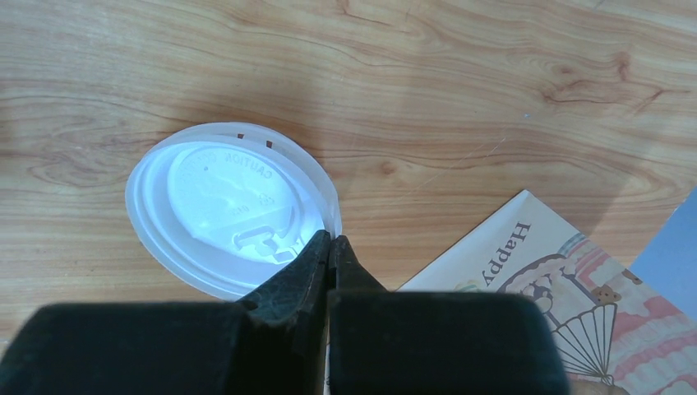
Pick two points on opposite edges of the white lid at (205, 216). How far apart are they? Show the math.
Actual size ≈ 8.8 cm
Endpoints: (150, 252), (306, 152)
Size in the image = √((306 − 150)² + (252 − 152)²) = 185 px
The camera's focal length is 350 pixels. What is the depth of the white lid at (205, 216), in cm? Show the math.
Depth = focal length × actual size / size in the image = 350 × 8.8 / 185 = 16.6 cm
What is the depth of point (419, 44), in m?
0.16
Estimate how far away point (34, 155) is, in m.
0.14
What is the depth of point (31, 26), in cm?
12.1
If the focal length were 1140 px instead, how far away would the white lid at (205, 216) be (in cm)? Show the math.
Depth = focal length × actual size / size in the image = 1140 × 8.8 / 185 = 54.2 cm
